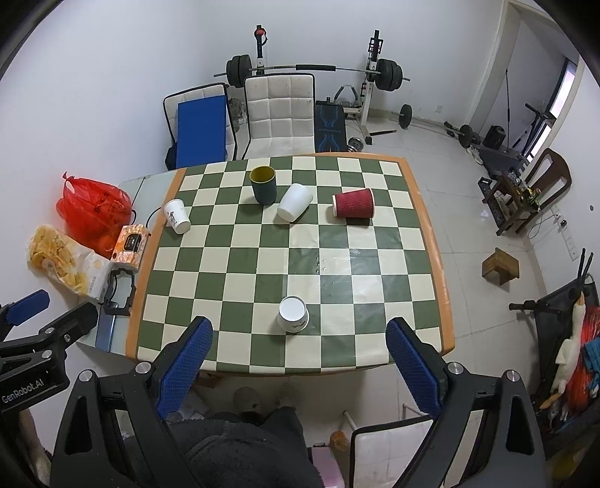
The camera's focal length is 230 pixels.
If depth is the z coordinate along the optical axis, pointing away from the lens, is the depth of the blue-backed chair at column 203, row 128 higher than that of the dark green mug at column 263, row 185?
yes
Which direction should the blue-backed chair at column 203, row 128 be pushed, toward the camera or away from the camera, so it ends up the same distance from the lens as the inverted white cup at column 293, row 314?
toward the camera
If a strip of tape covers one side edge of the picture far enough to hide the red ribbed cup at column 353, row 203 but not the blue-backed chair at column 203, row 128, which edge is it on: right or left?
right
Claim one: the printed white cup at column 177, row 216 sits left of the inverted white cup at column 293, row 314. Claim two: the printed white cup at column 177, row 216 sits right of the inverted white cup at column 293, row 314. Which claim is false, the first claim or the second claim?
the second claim
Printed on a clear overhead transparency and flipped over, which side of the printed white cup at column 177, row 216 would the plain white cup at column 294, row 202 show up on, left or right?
left
